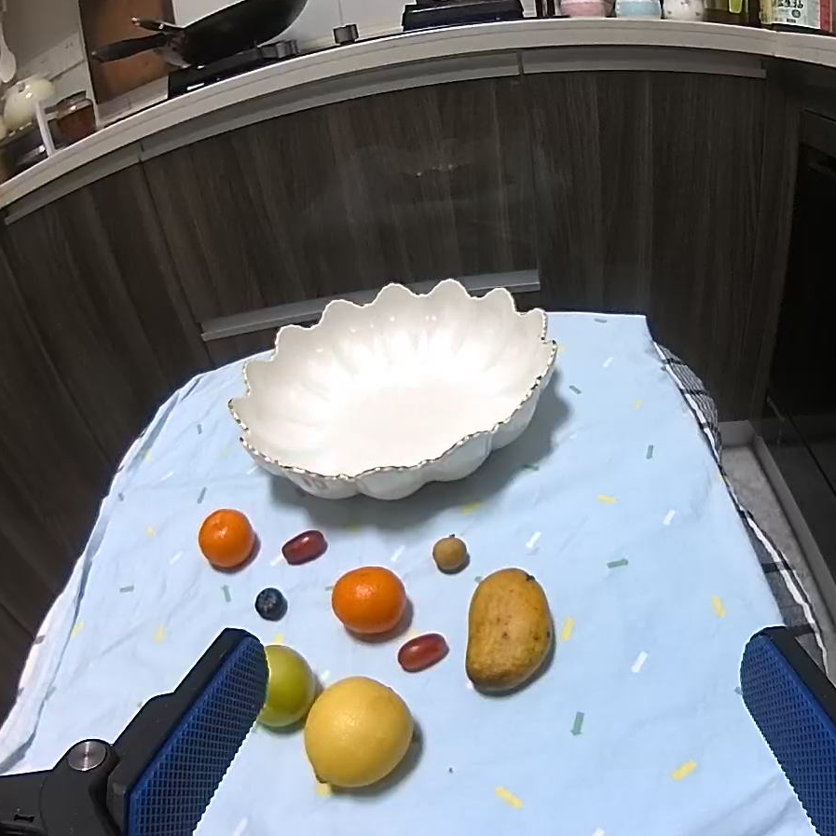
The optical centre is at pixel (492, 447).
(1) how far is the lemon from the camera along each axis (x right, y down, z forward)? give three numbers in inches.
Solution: (-2.8, 5.2, 10.1)
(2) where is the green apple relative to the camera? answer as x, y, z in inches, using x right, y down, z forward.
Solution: (-4.8, 4.8, 11.2)
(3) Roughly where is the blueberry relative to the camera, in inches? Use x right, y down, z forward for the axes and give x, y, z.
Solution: (-6.2, 3.7, 14.2)
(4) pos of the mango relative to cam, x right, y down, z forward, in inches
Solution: (0.1, 3.6, 12.3)
